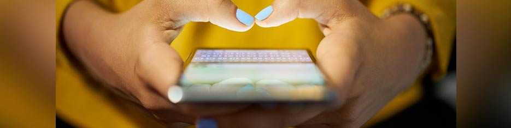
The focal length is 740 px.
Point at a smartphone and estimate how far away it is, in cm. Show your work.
Pixel: (250, 77)
Endpoints: (180, 78), (324, 77)
Span in the image = √((324 − 180)² + (78 − 77)²) = 144 px
True span ≈ 7.1 cm
Distance = focal length × true span / span in the image = 740 × 7.1 / 144 = 36.5 cm
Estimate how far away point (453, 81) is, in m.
0.426
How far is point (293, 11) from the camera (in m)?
0.371
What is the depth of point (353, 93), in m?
0.375
